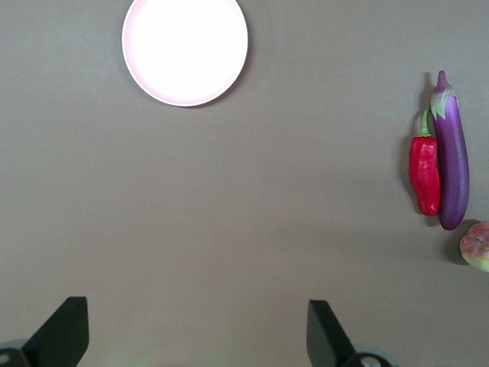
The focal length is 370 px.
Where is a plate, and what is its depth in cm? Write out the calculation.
Pixel: (185, 34)
Endpoints: (122, 40), (247, 40)
Size in the image = 247 - 122 = 125 px
Real size ~ 19.7 cm
Distance = focal length * real size / size in the image = 370 * 19.7 / 125 = 58.3 cm
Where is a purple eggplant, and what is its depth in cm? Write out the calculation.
Pixel: (444, 101)
Endpoints: (444, 71), (456, 227)
Size in the image = sqrt((456 - 444)**2 + (227 - 71)**2) = 156 px
Real size ~ 24.4 cm
Distance = focal length * real size / size in the image = 370 * 24.4 / 156 = 57.9 cm
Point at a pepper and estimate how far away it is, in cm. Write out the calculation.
Pixel: (423, 152)
Endpoints: (420, 127), (427, 215)
Size in the image = sqrt((427 - 420)**2 + (215 - 127)**2) = 88 px
Real size ~ 14.4 cm
Distance = focal length * real size / size in the image = 370 * 14.4 / 88 = 60.5 cm
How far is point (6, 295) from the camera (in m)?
0.706
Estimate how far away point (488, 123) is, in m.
0.596
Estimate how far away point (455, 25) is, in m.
0.573
